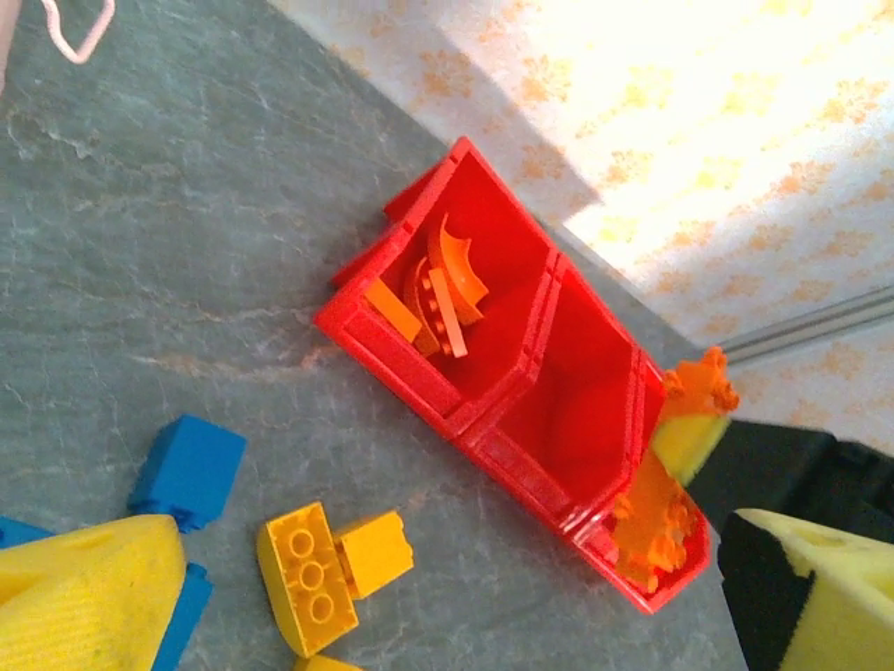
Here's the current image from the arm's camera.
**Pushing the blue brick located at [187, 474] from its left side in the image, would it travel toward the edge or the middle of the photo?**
the middle

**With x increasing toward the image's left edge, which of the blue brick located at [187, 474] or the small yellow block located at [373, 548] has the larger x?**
the blue brick

